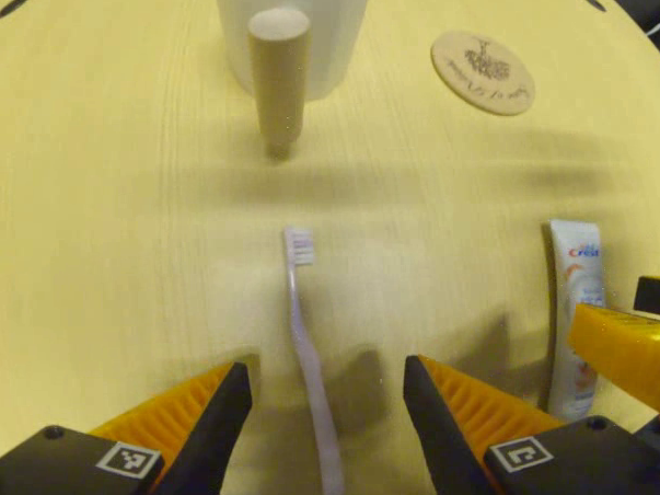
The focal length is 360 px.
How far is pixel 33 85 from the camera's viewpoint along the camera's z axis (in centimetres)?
18.7

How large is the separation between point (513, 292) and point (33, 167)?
1.142ft

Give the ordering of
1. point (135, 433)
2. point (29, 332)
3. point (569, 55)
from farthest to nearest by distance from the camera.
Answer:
point (569, 55), point (29, 332), point (135, 433)

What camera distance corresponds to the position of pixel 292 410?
17.7cm

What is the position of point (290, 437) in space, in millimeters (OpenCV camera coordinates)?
(-21, 125, 174)

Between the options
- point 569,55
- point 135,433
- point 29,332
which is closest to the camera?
point 135,433

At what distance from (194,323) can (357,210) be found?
118 mm

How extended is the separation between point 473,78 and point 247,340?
267 mm

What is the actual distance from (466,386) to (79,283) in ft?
0.692

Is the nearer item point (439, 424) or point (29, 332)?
point (439, 424)

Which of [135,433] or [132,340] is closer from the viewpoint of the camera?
[135,433]

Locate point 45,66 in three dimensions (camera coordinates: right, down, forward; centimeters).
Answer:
(-25.2, -17.6, 19.1)

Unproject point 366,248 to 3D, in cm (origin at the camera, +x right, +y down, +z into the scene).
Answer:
(2.1, 0.1, 20.0)

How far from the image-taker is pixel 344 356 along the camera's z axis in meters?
0.186

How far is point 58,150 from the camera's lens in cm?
18.2

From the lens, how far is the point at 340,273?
0.195 m

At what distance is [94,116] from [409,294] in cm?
25.1

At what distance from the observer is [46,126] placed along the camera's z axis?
18.4 cm

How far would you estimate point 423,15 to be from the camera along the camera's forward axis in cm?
24.6

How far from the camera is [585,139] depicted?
0.244 metres

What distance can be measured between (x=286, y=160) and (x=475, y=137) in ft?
0.452

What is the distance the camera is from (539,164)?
230 millimetres

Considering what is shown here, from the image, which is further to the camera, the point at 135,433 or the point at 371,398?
the point at 371,398
